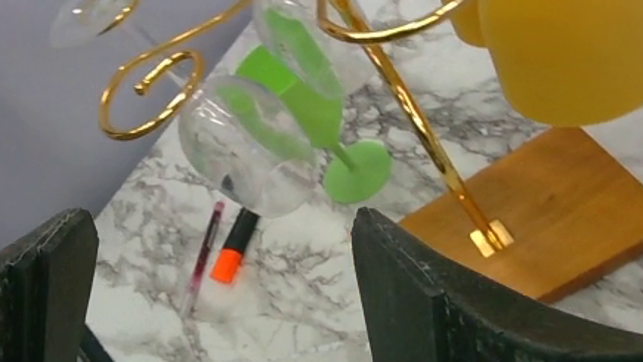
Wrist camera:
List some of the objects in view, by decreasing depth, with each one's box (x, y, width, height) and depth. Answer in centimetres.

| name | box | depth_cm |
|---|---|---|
| red pen | [180, 201, 45, 115] | 63.8 |
| orange highlighter | [210, 208, 49, 76] | 61.1 |
| clear wine glass | [179, 75, 137, 142] | 34.0 |

